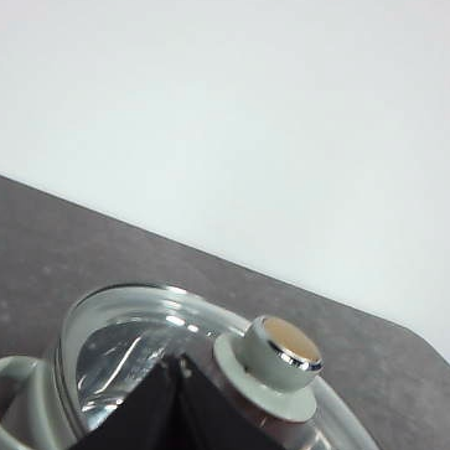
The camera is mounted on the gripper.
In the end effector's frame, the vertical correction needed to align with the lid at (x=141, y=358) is 139 millimetres down.
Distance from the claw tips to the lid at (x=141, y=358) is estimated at 280 millimetres.
